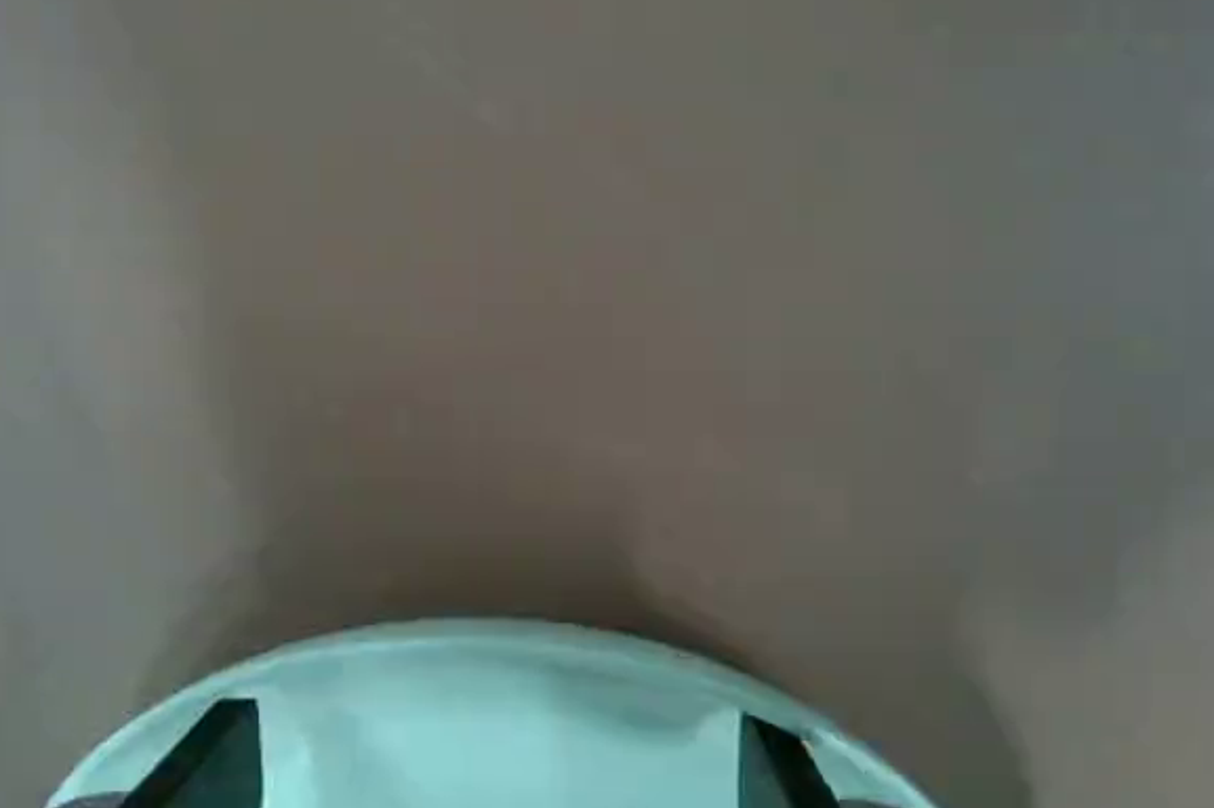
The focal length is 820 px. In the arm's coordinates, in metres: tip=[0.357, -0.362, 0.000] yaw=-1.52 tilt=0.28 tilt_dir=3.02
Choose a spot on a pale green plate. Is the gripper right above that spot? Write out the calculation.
Pale green plate: at (493, 722)
Where the gripper would land: (505, 714)
Offset right in the image ≈ -0.001 m
Offset up in the image ≈ 0.002 m
Image right, in the arm's axes = (cos(yaw), sin(yaw)) = (cos(-1.52), sin(-1.52)) = (0.051, -0.999)
Image up, in the arm's axes = (-sin(yaw), cos(yaw)) = (0.999, 0.051)
Move = offset right · image right + offset up · image up = -0.001 · (0.051, -0.999) + 0.002 · (0.999, 0.051) = (0.002, 0.001) m
Target = tip + move = (0.357, -0.362) + (0.002, 0.001) = (0.359, -0.361) m
Length of the move = √(0.002² + 0.001²) = 0.002 m
Lined up (within 0.02 m)? 0.002 < 0.02, so yes
